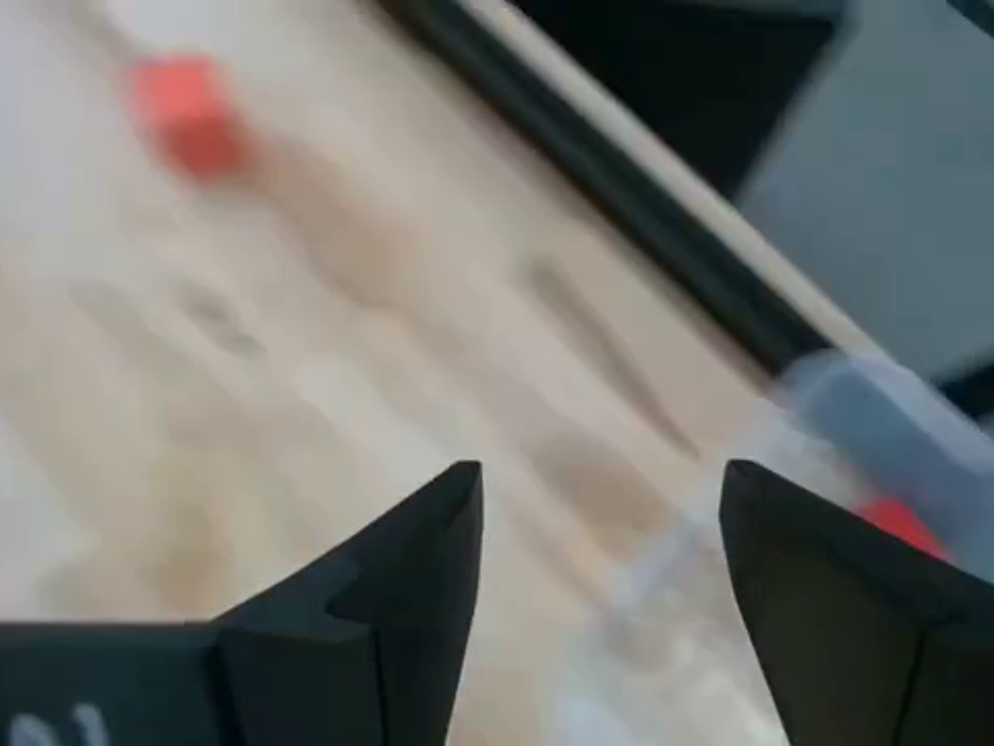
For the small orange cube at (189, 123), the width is 3.4 centimetres.
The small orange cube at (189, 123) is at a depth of 25.4 centimetres.
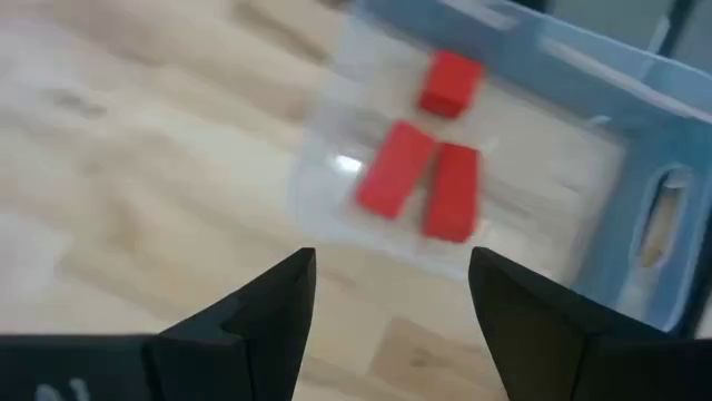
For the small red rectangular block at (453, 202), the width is 3.0 centimetres.
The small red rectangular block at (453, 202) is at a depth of 23.1 centimetres.
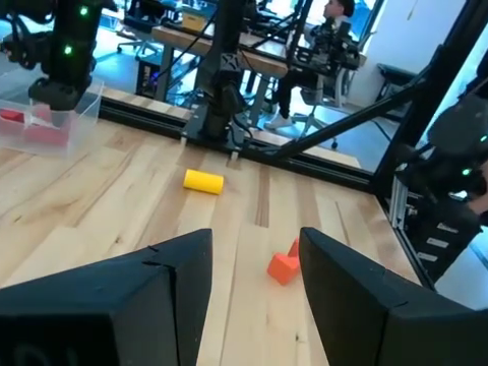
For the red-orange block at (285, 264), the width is 3.4 centimetres.
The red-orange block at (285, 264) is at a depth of 39.8 centimetres.
